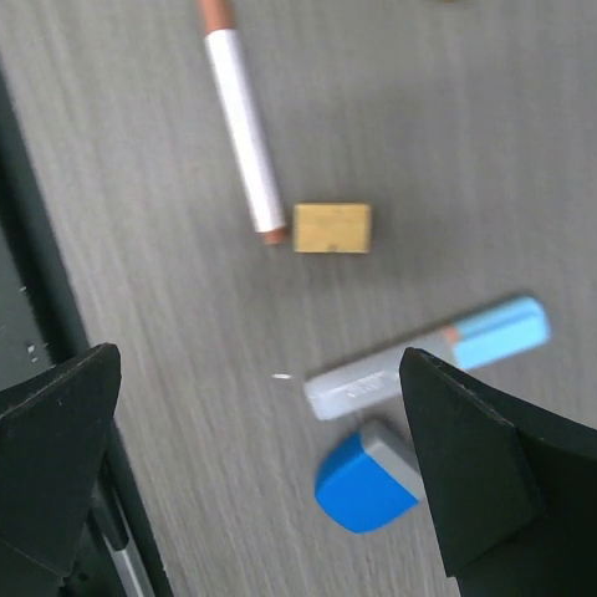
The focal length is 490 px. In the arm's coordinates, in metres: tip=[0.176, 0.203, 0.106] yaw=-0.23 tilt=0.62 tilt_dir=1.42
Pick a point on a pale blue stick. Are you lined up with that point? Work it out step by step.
Pale blue stick: pixel (503, 333)
Spot straight below the gripper: (272, 286)
Gap right in the picture ≈ 0.106 m
Gap up in the picture ≈ -0.016 m
Picture right, in the arm's axes = (cos(yaw), sin(yaw)) = (cos(-0.23), sin(-0.23)) = (0.974, -0.228)
Picture up, in the arm's axes = (-sin(yaw), cos(yaw)) = (0.228, 0.974)
Move = gap right × picture right + gap up × picture up = 0.106 × (0.974, -0.228) + (-0.016) × (0.228, 0.974) = (0.100, -0.040) m
Target = tip + move = (0.176, 0.203) + (0.100, -0.040) = (0.276, 0.163) m
Distance to move = √(0.100² + (-0.040)²) = 0.108 m
Lined up (within 0.02 m)? 0.108 ≥ 0.02, so no
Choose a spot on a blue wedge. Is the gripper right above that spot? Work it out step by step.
Blue wedge: pixel (367, 476)
Spot straight below the gripper: (272, 286)
Gap right in the picture ≈ 0.049 m
Gap up in the picture ≈ -0.091 m
Picture right, in the arm's axes = (cos(yaw), sin(yaw)) = (cos(-0.23), sin(-0.23)) = (0.974, -0.228)
Picture up, in the arm's axes = (-sin(yaw), cos(yaw)) = (0.228, 0.974)
Move = gap right × picture right + gap up × picture up = 0.049 × (0.974, -0.228) + (-0.091) × (0.228, 0.974) = (0.027, -0.100) m
Target = tip + move = (0.176, 0.203) + (0.027, -0.100) = (0.203, 0.103) m
Distance to move = √(0.027² + (-0.100)²) = 0.104 m
Lined up (within 0.02 m)? 0.104 ≥ 0.02, so no
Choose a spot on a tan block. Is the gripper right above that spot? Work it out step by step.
Tan block: pixel (333, 226)
Spot straight below the gripper: (272, 286)
Gap right in the picture ≈ 0.028 m
Gap up in the picture ≈ 0.031 m
Picture right, in the arm's axes = (cos(yaw), sin(yaw)) = (cos(-0.23), sin(-0.23)) = (0.974, -0.228)
Picture up, in the arm's axes = (-sin(yaw), cos(yaw)) = (0.228, 0.974)
Move = gap right × picture right + gap up × picture up = 0.028 × (0.974, -0.228) + 0.031 × (0.228, 0.974) = (0.034, 0.024) m
Target = tip + move = (0.176, 0.203) + (0.034, 0.024) = (0.210, 0.227) m
Distance to move = √(0.034² + 0.024²) = 0.042 m
Lined up (within 0.02 m)? 0.042 ≥ 0.02, so no
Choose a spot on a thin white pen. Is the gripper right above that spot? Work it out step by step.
Thin white pen: pixel (244, 118)
Spot straight below the gripper: (272, 286)
Gap right in the picture ≈ -0.013 m
Gap up in the picture ≈ 0.078 m
Picture right, in the arm's axes = (cos(yaw), sin(yaw)) = (cos(-0.23), sin(-0.23)) = (0.974, -0.228)
Picture up, in the arm's axes = (-sin(yaw), cos(yaw)) = (0.228, 0.974)
Move = gap right × picture right + gap up × picture up = -0.013 × (0.974, -0.228) + 0.078 × (0.228, 0.974) = (0.005, 0.079) m
Target = tip + move = (0.176, 0.203) + (0.005, 0.079) = (0.181, 0.282) m
Distance to move = √(0.005² + 0.079²) = 0.079 m
Lined up (within 0.02 m)? 0.079 ≥ 0.02, so no
